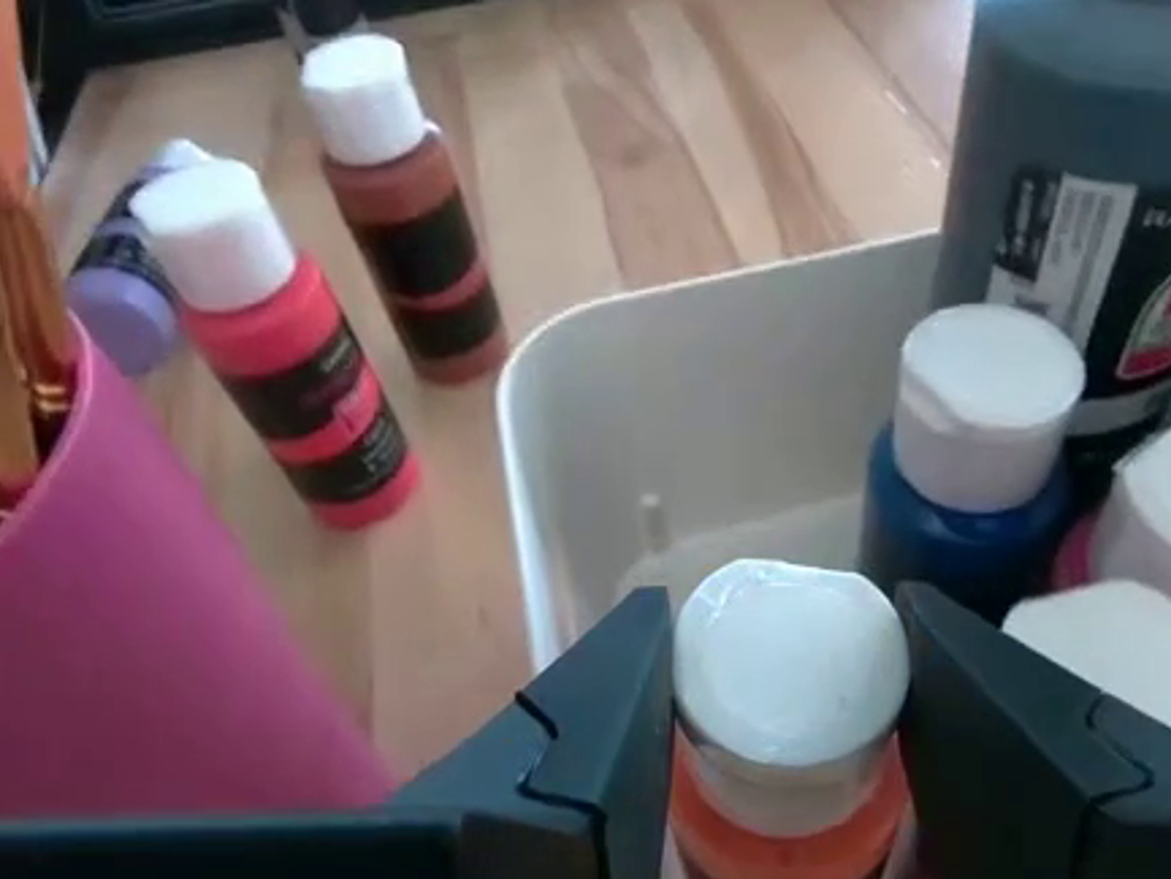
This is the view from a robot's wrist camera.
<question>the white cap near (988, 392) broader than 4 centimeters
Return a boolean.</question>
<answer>false</answer>
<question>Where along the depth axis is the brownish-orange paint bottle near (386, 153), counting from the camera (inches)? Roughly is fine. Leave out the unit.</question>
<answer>9</answer>
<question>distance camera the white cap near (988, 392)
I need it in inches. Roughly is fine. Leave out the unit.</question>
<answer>5</answer>
